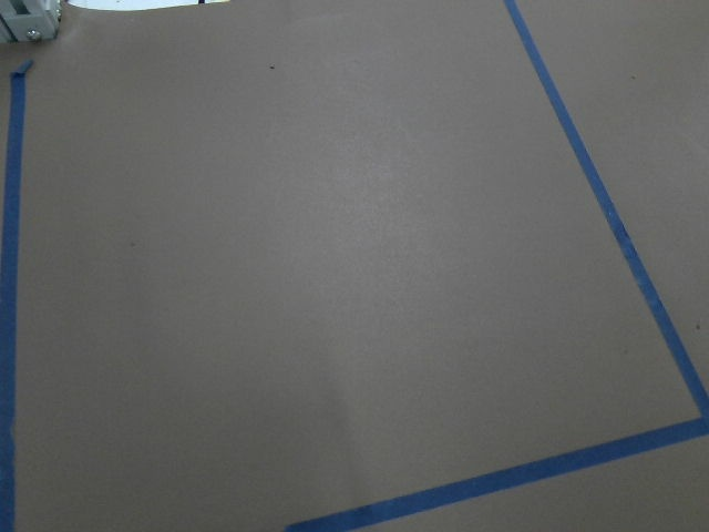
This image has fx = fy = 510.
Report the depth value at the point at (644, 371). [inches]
around 12.4 in
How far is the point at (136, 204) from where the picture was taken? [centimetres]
around 34.1 cm
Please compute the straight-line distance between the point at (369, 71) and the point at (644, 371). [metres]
around 0.289 m
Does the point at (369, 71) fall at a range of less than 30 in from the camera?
yes
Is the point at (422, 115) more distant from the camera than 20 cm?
yes
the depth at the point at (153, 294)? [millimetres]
around 315 mm
